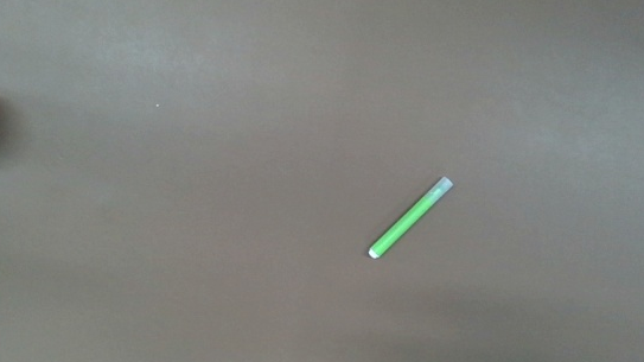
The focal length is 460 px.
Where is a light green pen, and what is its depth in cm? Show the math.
Location: (418, 210)
Opposite edges: (371, 256), (448, 179)
Size in pixels = sqrt((448 - 371)**2 + (256 - 179)**2) = 109 px
Physical size ~ 13.3 cm
Depth = focal length * physical size / size in pixels = 460 * 13.3 / 109 = 56.1 cm
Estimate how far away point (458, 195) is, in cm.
56.8
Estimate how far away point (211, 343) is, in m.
0.609
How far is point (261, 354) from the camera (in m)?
0.609
